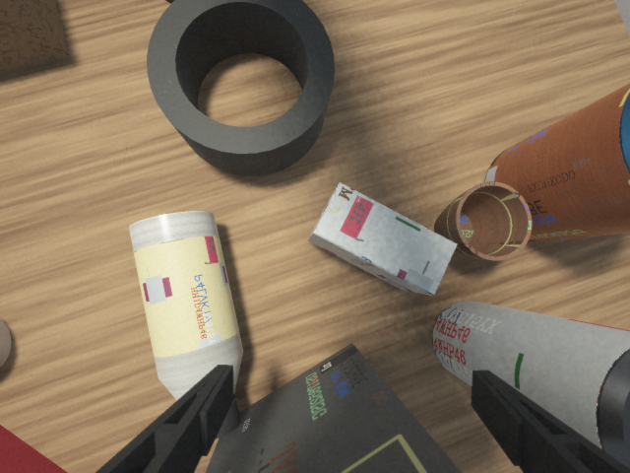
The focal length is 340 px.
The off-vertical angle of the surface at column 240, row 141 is 90°.
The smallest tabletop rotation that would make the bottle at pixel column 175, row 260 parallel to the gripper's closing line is 76°.
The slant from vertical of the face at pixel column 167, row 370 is 59°.
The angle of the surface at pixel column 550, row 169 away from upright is 0°.
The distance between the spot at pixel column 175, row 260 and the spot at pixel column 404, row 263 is 12.4 cm.
